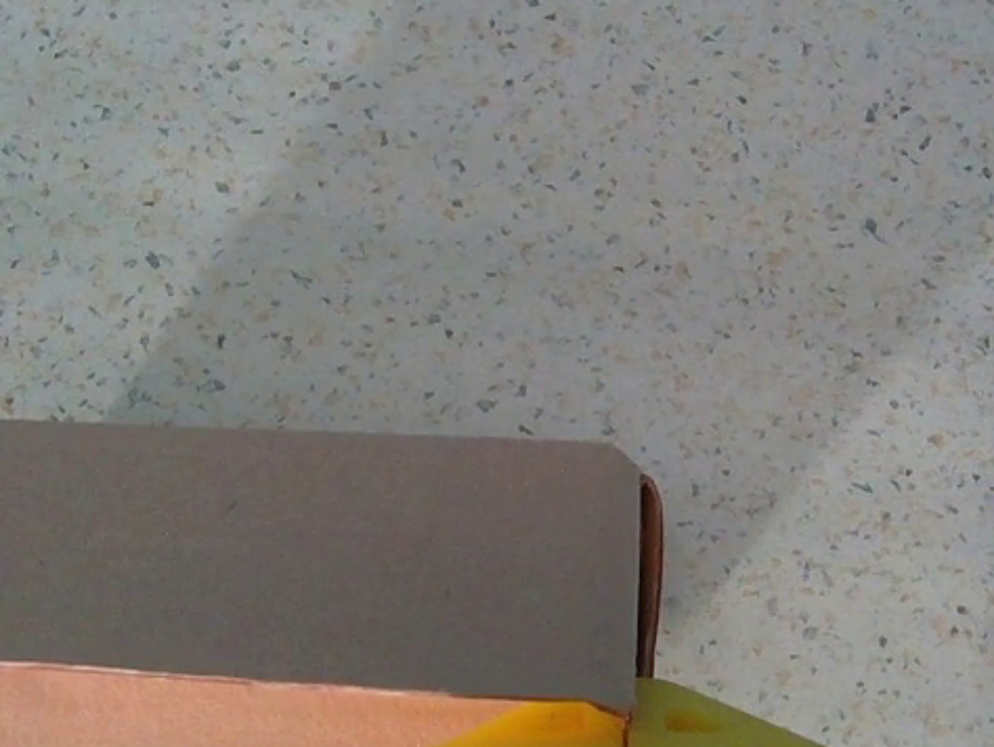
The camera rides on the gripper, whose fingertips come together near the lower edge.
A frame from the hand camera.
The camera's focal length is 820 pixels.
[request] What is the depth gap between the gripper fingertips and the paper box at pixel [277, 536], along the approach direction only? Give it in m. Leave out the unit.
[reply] 0.010
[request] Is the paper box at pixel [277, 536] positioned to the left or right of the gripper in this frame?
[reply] left
